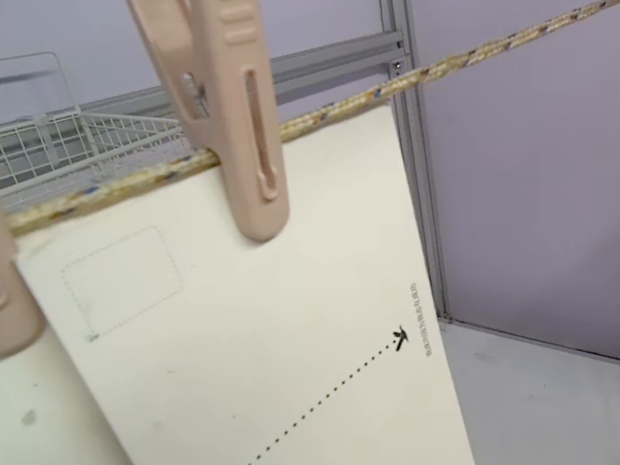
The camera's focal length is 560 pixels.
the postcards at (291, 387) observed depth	15.6 cm
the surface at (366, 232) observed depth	17.2 cm
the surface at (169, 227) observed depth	13.5 cm
